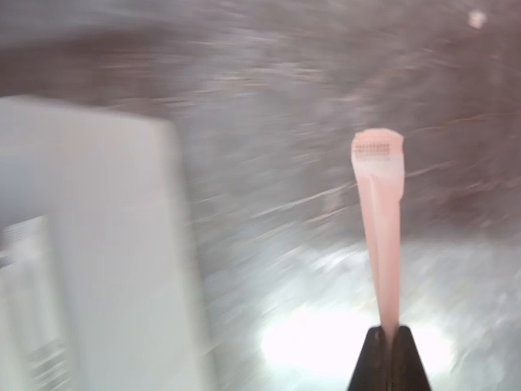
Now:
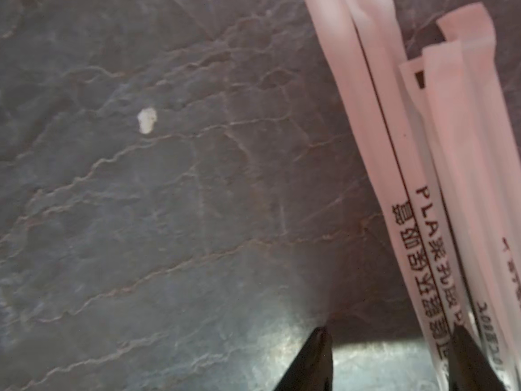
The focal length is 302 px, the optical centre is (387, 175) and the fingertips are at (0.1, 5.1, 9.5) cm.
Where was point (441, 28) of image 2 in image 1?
out of view
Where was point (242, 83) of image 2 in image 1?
out of view
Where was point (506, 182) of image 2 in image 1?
out of view
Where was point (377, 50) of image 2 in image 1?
out of view
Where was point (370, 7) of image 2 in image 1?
out of view
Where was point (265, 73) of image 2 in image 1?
out of view
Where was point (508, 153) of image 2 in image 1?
out of view
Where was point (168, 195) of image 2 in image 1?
[479, 68]
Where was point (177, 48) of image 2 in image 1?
out of view
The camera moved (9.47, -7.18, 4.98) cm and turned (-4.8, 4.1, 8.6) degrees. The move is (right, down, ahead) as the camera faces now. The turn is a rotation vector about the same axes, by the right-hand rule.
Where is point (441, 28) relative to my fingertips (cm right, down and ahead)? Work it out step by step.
In image 1: out of view, so can't triangulate
Estimated depth ≈ 9.1 cm
Right of the camera ≈ 1.6 cm
Down from the camera ≈ -4.1 cm
Offset = (right, down, depth) − fingertips = (1.6, -4.1, 9.1) − (0.1, 5.1, 9.5) = (1.5, -9.2, -0.4) cm
Is that point where the fingertips would close? no
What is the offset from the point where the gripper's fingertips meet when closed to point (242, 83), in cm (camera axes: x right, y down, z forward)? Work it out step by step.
In image 1: out of view, so can't triangulate
Estimated depth ≈ 9.1 cm
Right of the camera ≈ -4.4 cm
Down from the camera ≈ -2.6 cm
Offset = (right, down, depth) − fingertips = (-4.4, -2.6, 9.1) − (0.1, 5.1, 9.5) = (-4.5, -7.7, -0.4) cm
Is that point where the fingertips would close? no
